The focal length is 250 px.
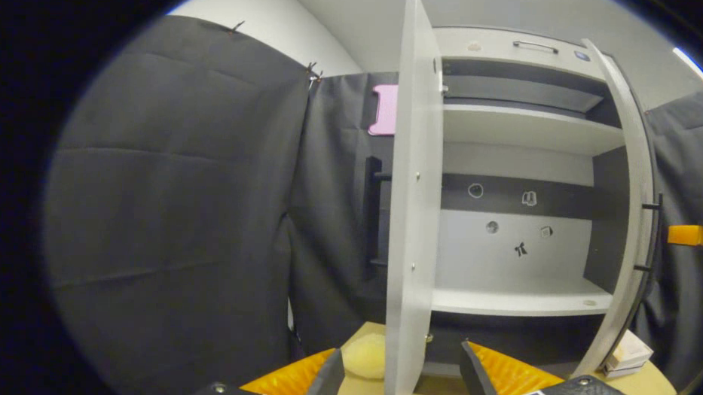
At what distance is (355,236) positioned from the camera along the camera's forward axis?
1.004 meters

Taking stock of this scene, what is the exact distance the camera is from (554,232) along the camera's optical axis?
0.511 m

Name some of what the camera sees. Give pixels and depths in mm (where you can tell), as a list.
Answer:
- cabinet [520, 180]: 570 mm
- small box [627, 353]

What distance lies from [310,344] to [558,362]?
111.9 cm

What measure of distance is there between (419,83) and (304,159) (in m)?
0.958

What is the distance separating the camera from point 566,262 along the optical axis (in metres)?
0.479

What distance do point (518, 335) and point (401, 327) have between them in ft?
1.947

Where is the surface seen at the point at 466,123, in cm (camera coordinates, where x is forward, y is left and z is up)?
(50.1, -25.9, 21.1)

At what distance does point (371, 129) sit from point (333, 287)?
0.831 metres

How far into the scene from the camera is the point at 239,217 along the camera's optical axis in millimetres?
866

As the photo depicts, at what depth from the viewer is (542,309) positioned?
31.0cm

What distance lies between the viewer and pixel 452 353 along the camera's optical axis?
1.477ft

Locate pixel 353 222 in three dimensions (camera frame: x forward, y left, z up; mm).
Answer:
(1014, -8, -118)

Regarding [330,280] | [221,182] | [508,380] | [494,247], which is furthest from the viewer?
[330,280]

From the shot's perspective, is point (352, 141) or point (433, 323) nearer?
point (433, 323)

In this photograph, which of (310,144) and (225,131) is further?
(310,144)

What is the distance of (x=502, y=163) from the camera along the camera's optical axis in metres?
0.596

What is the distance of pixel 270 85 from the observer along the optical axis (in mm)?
1007
